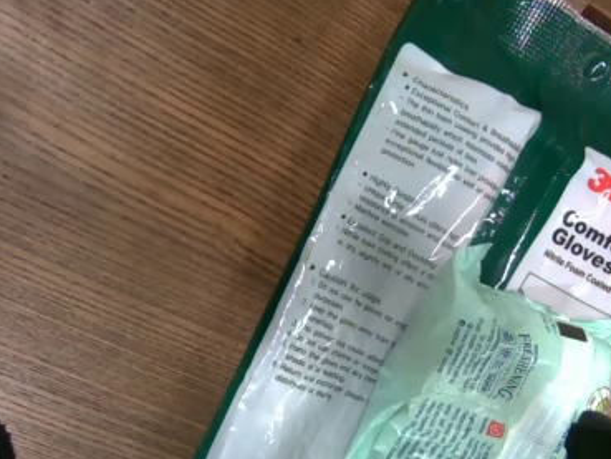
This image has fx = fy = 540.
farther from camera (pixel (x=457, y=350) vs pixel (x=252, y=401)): pixel (x=252, y=401)
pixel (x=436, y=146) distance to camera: 183 mm
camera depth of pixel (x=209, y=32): 176 mm
